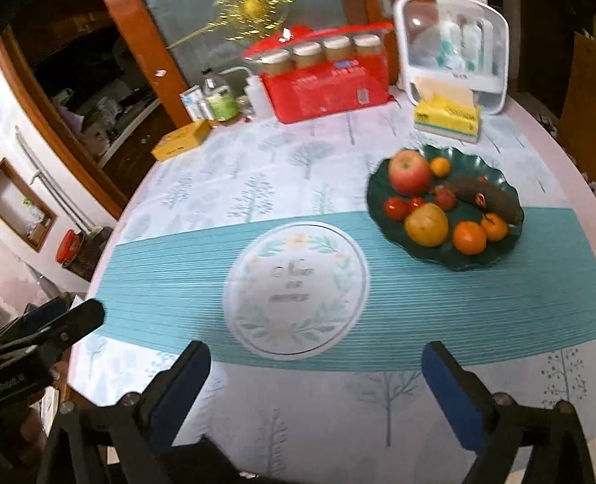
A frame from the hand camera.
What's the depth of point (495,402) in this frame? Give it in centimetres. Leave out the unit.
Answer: 5.6
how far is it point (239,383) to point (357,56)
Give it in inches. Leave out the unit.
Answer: 24.9
